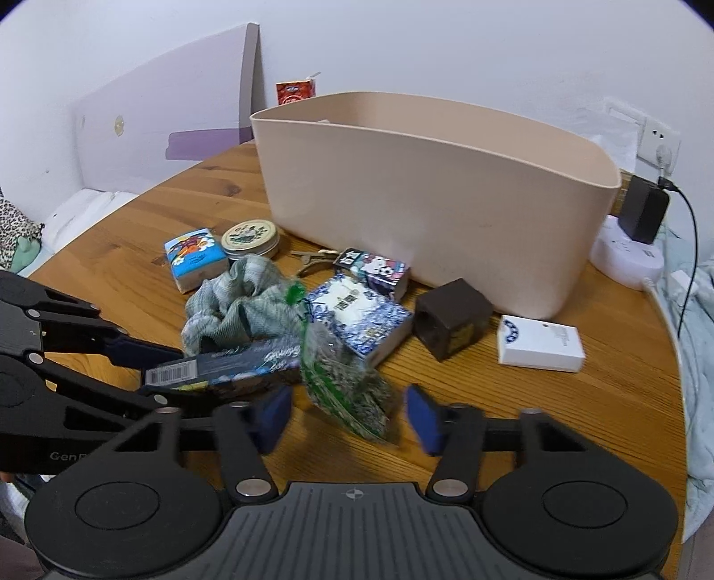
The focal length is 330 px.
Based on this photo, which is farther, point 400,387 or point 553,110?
point 553,110

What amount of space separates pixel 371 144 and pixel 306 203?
0.297 feet

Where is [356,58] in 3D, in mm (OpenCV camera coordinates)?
(2, -553, 566)

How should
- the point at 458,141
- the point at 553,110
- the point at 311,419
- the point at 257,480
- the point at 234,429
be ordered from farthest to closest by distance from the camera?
the point at 553,110
the point at 458,141
the point at 311,419
the point at 234,429
the point at 257,480

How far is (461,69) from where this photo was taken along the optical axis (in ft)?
1.612

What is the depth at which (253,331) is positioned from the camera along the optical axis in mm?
190

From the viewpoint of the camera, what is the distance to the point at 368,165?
0.198 m

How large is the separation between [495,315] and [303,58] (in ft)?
2.458

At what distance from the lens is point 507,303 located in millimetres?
213

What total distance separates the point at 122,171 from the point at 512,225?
1.513 metres

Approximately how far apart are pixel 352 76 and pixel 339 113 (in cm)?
38.1

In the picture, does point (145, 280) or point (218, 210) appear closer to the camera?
point (145, 280)

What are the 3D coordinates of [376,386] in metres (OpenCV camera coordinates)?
(0.010, 0.036, 0.162)

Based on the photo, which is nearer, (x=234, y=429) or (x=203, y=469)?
(x=234, y=429)

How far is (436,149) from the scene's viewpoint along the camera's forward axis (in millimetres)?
164

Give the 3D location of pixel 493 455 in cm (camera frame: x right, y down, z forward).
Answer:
(7.4, 7.6, 15.5)

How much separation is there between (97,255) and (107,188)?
1.370 metres

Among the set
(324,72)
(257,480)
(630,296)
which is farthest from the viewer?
(324,72)

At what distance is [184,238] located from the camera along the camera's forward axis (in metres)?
0.283

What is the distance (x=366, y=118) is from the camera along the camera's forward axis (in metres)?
0.366

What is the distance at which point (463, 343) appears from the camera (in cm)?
20.6

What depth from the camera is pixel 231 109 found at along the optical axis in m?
0.688

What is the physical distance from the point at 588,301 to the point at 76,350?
0.379 m
